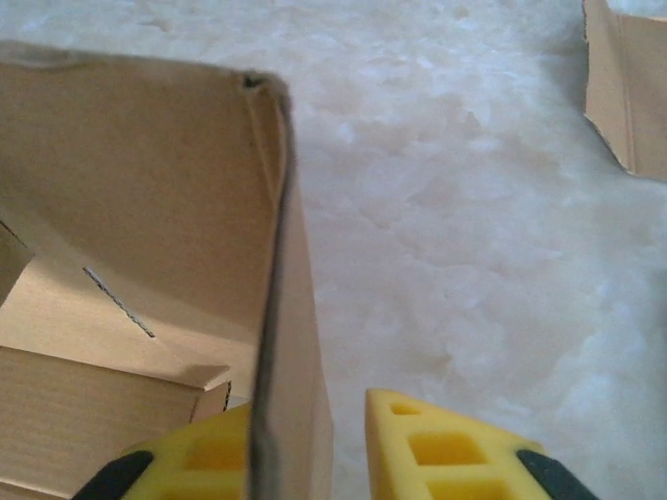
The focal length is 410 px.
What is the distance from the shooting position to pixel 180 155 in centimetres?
7.8

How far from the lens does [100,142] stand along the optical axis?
0.262 ft

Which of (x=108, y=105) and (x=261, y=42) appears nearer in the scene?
(x=108, y=105)

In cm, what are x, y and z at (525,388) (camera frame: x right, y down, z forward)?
(7.9, 5.5, 16.7)

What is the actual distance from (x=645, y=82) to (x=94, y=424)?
1.144 ft

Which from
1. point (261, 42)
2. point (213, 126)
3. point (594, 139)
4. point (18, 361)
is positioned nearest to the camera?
point (213, 126)

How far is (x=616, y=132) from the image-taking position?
22.1 centimetres

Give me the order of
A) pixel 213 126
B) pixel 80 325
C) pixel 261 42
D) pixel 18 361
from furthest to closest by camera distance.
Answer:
pixel 261 42 > pixel 18 361 > pixel 80 325 > pixel 213 126

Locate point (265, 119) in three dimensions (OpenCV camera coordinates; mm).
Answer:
(-11, -22, 67)

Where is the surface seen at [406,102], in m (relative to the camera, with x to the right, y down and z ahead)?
(0.045, -0.094, 0.252)

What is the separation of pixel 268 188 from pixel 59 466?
156 mm

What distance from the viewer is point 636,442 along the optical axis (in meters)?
0.155

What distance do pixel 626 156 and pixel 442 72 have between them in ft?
0.390

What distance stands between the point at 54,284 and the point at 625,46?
34.4 centimetres

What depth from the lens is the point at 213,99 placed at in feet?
0.221

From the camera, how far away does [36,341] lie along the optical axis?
6.82 inches

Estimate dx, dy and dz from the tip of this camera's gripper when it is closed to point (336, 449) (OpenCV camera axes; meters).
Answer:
(0.000, 0.041, 0.066)

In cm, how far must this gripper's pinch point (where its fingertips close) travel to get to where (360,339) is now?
8.7

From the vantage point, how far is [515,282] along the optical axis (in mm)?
190

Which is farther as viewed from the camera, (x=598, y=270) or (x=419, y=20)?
(x=419, y=20)

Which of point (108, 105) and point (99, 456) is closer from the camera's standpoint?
point (108, 105)

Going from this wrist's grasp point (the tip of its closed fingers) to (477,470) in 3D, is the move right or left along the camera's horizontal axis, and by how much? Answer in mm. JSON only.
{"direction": "right", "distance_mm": 20}

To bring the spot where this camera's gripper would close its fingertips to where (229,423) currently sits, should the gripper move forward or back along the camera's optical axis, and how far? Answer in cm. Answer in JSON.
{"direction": "back", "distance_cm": 2.0}

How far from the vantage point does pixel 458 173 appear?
22.3cm

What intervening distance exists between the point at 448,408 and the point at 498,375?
2.6cm

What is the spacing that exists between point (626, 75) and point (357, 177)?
184mm

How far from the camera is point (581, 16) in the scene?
290 millimetres
